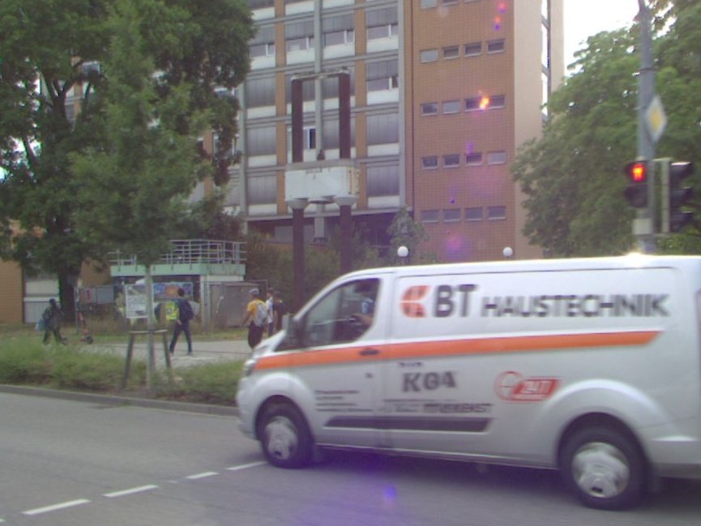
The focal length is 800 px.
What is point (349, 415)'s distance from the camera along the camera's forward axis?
24.4 ft

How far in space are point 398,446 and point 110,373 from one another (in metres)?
9.94

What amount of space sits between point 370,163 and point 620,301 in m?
52.9

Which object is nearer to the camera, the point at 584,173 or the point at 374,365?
the point at 374,365

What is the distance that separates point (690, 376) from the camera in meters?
5.70

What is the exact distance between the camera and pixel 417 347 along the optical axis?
7.06 m

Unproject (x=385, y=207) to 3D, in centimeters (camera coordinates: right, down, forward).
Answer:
(266, -388, 5799)

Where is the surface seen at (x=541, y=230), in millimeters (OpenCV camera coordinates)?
(4366, -711, 17871)

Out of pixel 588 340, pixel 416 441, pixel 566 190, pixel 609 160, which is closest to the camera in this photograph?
pixel 588 340

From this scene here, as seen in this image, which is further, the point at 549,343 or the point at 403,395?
the point at 403,395

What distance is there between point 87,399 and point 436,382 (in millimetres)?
9334

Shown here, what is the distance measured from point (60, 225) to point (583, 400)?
3483 cm

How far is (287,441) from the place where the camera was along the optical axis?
310 inches

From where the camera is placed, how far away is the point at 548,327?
6374 mm

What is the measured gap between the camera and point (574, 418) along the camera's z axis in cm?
615

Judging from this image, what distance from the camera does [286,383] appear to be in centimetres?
794

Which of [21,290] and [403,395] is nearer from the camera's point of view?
[403,395]

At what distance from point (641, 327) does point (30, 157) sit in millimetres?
39950

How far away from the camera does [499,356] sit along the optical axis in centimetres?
655

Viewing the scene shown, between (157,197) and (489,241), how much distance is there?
41664 millimetres

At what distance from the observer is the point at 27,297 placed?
56921 millimetres

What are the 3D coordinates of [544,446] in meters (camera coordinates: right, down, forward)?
(1.59, 1.44, 6.31)

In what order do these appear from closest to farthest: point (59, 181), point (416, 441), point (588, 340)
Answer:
point (588, 340)
point (416, 441)
point (59, 181)
